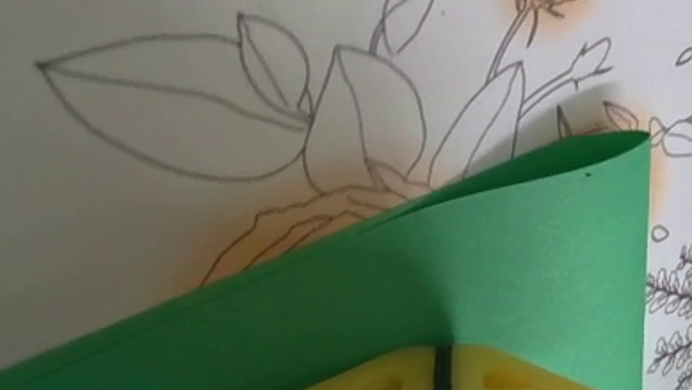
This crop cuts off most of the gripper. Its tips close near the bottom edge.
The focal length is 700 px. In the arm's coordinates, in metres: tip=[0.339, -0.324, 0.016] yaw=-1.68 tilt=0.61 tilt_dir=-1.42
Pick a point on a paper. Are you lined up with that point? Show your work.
Paper: pixel (388, 301)
Spot straight below the gripper: (436, 372)
Gap right in the image ≈ -0.008 m
Gap up in the image ≈ 0.014 m
Image right, in the arm's axes = (cos(yaw), sin(yaw)) = (cos(-1.68), sin(-1.68)) = (-0.109, -0.994)
Image up, in the arm's axes = (-sin(yaw), cos(yaw)) = (0.994, -0.109)
Move = gap right · image right + gap up · image up = -0.008 · (-0.109, -0.994) + 0.014 · (0.994, -0.109) = (0.015, 0.006) m
Goal = tip + move = (0.339, -0.324) + (0.015, 0.006) = (0.354, -0.318) m
Distance to move = √(0.015² + 0.006²) = 0.016 m
Lined up (within 0.02 m)? 0.016 < 0.02, so yes
